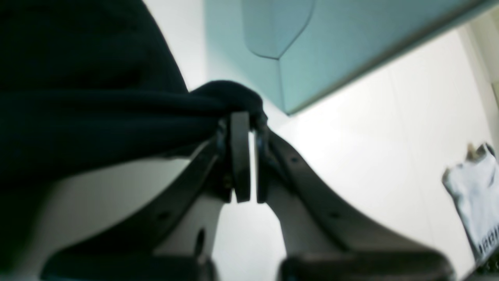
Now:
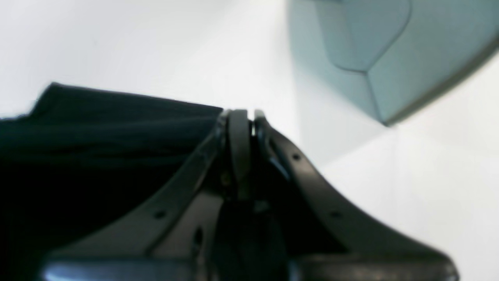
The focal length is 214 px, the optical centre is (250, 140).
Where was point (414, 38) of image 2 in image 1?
[312, 40]
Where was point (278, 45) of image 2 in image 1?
[189, 22]
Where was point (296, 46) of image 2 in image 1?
[209, 24]
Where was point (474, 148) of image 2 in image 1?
[357, 129]
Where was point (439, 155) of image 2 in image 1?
[328, 139]
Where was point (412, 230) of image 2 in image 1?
hidden
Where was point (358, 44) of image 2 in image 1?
[275, 25]
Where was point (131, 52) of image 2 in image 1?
out of view
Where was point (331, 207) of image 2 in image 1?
on the gripper
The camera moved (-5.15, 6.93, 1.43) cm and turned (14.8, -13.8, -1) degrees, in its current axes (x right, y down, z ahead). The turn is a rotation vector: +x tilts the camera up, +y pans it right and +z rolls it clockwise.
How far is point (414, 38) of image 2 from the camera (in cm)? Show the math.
Match in image 1: (312, 40)
Lens distortion: small
Without the rotation = (312, 40) rotated by (-14.8, 13.8, 1) degrees = (367, 96)
Parallax in y = 96 - 38 = 58 px
Pixels from centre = 96 - 140 = -44 px
Depth = (focal length · move down - pixels from centre · move ahead) / parallax = (214 · 6.93 - (-44) · 1.43) / 58 = (1483.02 - (-62.92)) / 58 = 1545.94 / 58 = 26.7 cm
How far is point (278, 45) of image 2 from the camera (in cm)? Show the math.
Match in image 1: (189, 22)
Lens distortion: small
Without the rotation = (189, 22) rotated by (-14.8, 13.8, 1) degrees = (247, 89)
Parallax in y = 89 - 45 = 44 px
Pixels from centre = 89 - 140 = -51 px
Depth = (focal length · move down - pixels from centre · move ahead) / parallax = (214 · 6.93 - (-51) · 1.43) / 44 = (1483.02 - (-72.93)) / 44 = 1555.95 / 44 = 35.4 cm
